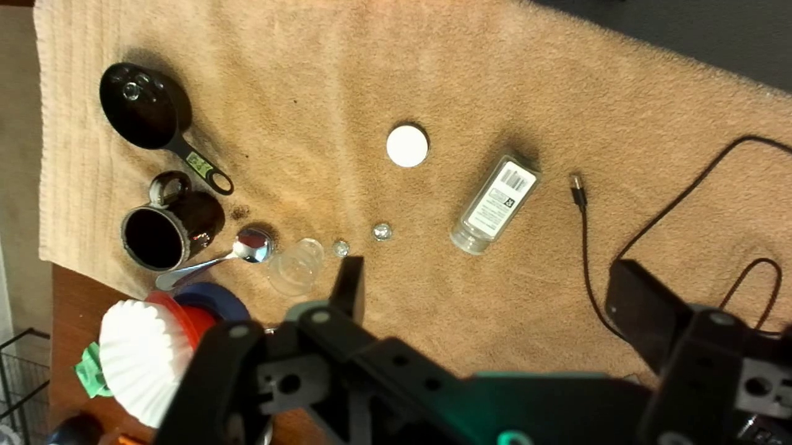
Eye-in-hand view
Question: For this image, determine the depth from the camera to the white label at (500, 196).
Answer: 42.3cm

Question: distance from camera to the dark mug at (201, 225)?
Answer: 50.0cm

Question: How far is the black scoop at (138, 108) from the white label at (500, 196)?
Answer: 40.9cm

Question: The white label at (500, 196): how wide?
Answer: 3.1cm

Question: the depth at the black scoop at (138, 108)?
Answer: 50.8cm

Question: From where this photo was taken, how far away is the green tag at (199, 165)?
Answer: 48.7cm

